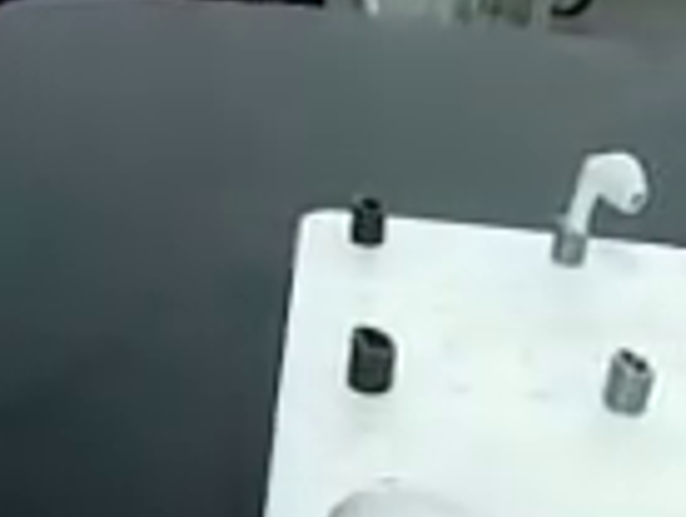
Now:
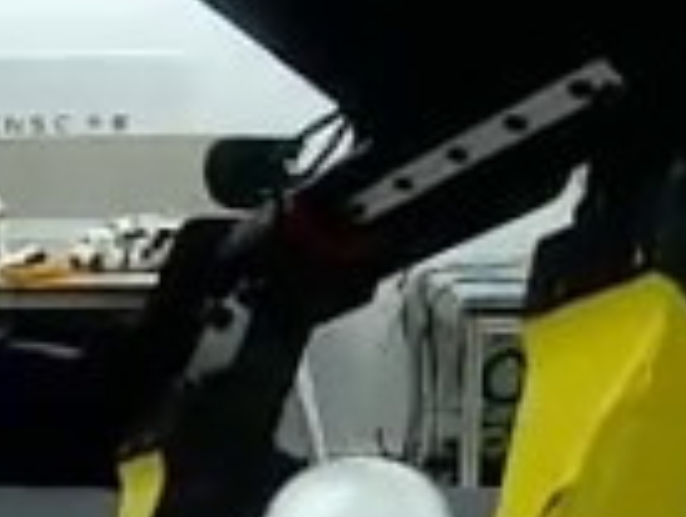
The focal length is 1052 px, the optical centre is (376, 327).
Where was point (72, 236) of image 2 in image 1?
out of view
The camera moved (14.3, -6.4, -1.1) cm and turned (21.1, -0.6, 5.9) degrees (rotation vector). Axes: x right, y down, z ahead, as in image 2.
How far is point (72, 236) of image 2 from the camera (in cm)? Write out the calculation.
Match in image 1: out of view, so can't triangulate
Depth: about 295.8 cm
